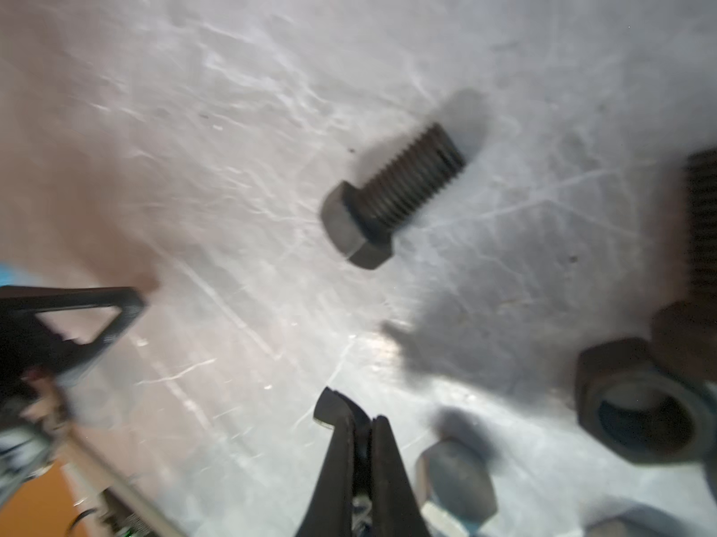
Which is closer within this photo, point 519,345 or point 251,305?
point 519,345

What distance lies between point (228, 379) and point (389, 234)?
0.145m

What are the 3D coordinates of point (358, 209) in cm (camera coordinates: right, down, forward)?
(0.0, -1.5, 8.4)

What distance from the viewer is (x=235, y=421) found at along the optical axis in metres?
0.192

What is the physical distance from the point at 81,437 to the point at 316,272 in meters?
0.517

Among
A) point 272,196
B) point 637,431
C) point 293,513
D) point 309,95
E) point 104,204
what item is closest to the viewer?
point 637,431

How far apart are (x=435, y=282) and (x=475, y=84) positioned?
0.178ft

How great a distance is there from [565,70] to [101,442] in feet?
1.757

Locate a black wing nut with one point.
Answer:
(328,412)

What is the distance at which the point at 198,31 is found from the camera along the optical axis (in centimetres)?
12.3

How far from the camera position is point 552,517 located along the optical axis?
3.94 inches

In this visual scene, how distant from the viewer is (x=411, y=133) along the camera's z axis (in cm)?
9.0

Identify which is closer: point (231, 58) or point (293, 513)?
point (231, 58)

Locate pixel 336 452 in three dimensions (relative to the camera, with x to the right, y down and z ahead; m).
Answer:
(-0.006, 0.044, 0.078)

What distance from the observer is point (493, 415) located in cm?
10.1

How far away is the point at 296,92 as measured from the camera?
0.107 meters

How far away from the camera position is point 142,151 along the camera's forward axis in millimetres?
167

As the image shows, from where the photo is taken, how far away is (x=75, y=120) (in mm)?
197
